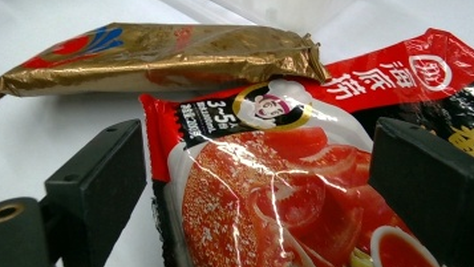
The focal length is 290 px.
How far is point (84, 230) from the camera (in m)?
0.061
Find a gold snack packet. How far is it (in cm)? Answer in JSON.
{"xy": [128, 56], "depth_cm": 16.1}
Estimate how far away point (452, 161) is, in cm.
6.4
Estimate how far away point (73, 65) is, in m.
0.156
